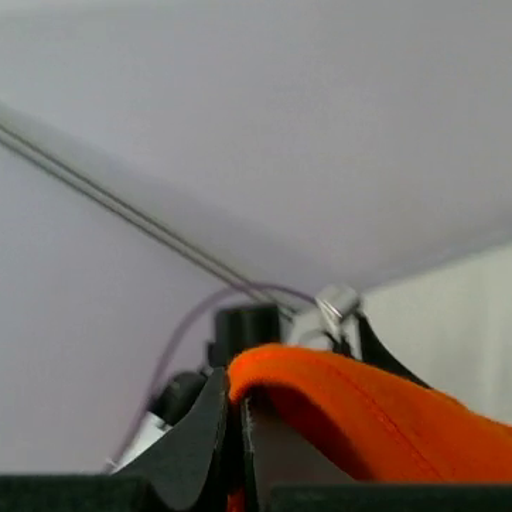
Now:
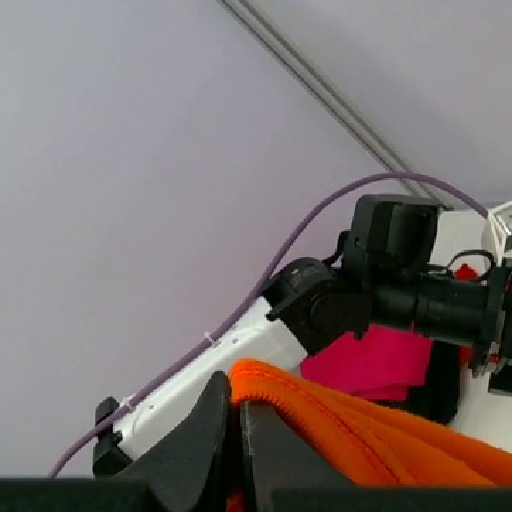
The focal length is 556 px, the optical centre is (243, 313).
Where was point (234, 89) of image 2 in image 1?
[90, 246]
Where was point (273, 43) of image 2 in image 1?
[117, 203]
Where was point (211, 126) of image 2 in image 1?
[75, 280]
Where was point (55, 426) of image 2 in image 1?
out of view
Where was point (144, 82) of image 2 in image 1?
[6, 253]
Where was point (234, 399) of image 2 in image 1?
on the gripper
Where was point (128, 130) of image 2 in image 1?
out of view
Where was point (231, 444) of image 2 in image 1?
on the gripper
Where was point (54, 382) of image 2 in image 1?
out of view
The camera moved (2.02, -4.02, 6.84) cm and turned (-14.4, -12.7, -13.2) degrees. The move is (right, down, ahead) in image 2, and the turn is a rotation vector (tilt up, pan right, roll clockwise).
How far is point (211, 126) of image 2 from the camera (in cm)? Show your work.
Match in image 1: (75, 280)
Lens distortion: small
Corrected for the turn = (75, 280) rotated by (14.4, 12.7, 13.2) degrees = (225, 115)
Disparity in x = 225 − 211 = 14 px
Pixels from centre = 225 − 243 = -18 px
Depth = (focal length × move right − pixels from centre × move ahead) ÷ disparity = (556 × 2.02 − (-18) × 6.84) ÷ 14 = (1123.12 − (-123.12)) ÷ 14 = 1246.24 ÷ 14 = 89.0 cm
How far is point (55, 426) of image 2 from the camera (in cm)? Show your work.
Match in image 1: out of view, so can't triangulate
Depth by eye ≈ 84.3 cm
